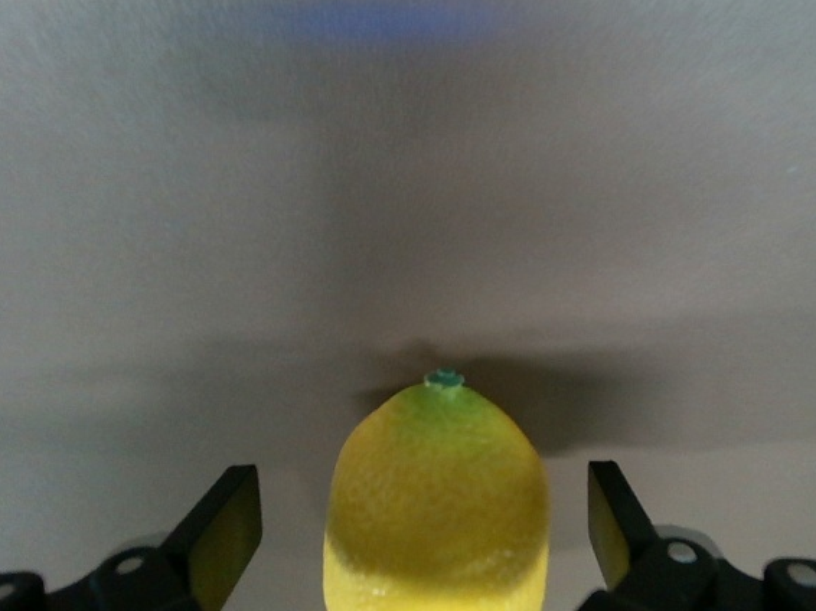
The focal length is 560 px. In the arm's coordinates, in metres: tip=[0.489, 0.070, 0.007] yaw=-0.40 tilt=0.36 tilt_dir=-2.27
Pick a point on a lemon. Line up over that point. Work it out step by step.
Lemon: pixel (437, 513)
Going straight down, the gripper lands at: (432, 435)
Error right in the image ≈ 0.009 m
Error up in the image ≈ 0.021 m (as if seen from straight overhead; perspective puts the point's pixel below the landing spot)
Image right, in the arm's axes = (cos(yaw), sin(yaw)) = (cos(-0.40), sin(-0.40)) = (0.921, -0.389)
Image up, in the arm's axes = (-sin(yaw), cos(yaw)) = (0.389, 0.921)
Move = error right · image right + error up · image up = 0.009 · (0.921, -0.389) + 0.021 · (0.389, 0.921) = (0.016, 0.016) m
New position = tip + move = (0.489, 0.070) + (0.016, 0.016) = (0.505, 0.086) m
Distance to move = √(0.016² + 0.016²) = 0.023 m
Already lined up (within 0.02 m)? 0.023 ≥ 0.02, so no
